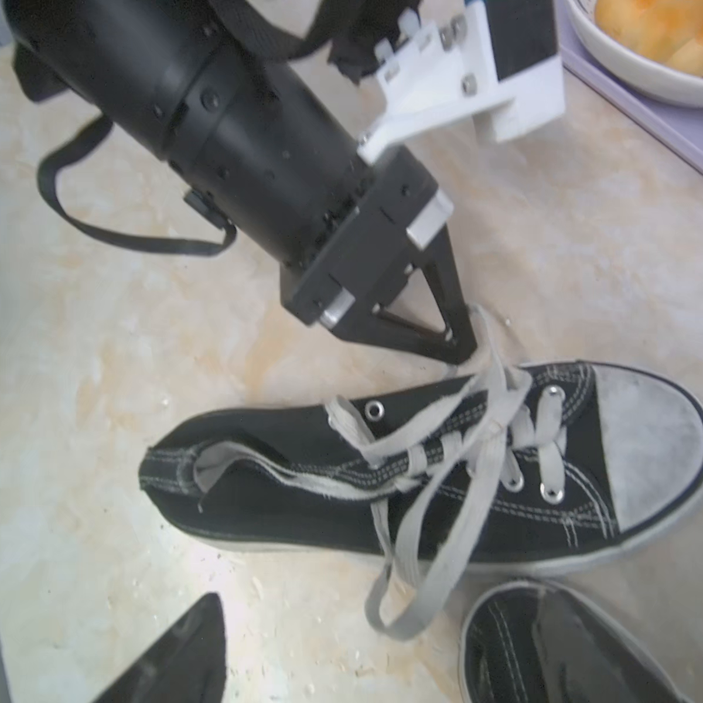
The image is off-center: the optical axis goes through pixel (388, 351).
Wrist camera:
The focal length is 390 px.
<question>From the spot where the gripper fingertips meet, where is the shoe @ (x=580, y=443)? I want three numbers in inches, along the camera axes x right, y down, z forward.</question>
<answer>3.4, -0.8, 3.3</answer>
